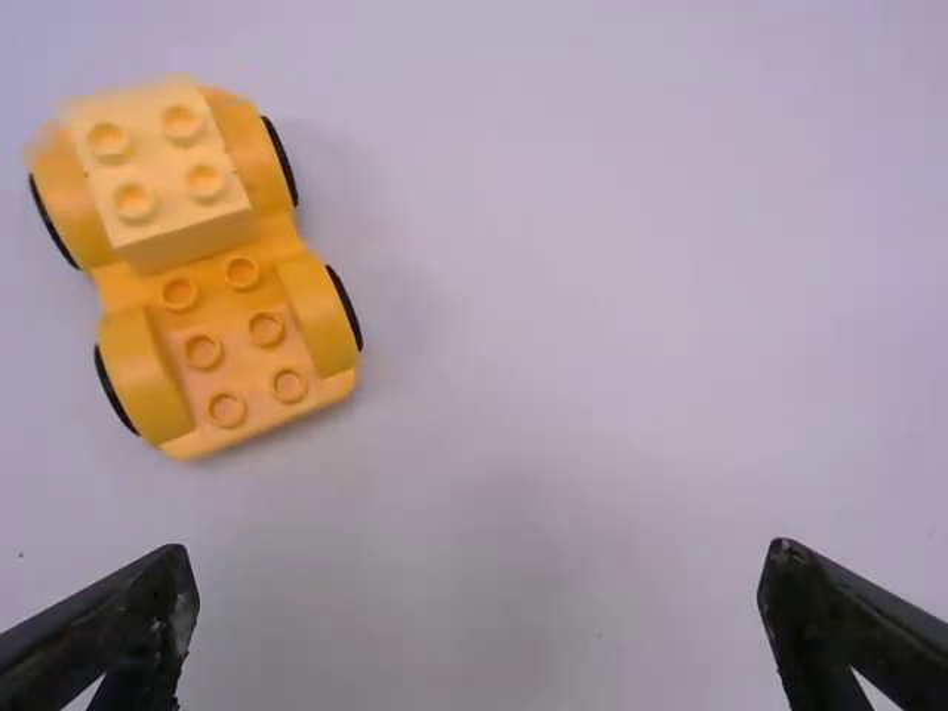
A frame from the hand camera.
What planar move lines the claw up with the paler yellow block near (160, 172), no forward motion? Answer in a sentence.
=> Move 0.075 meters left and 0.054 meters up to align with the paler yellow block.
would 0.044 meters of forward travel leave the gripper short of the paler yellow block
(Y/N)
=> Y
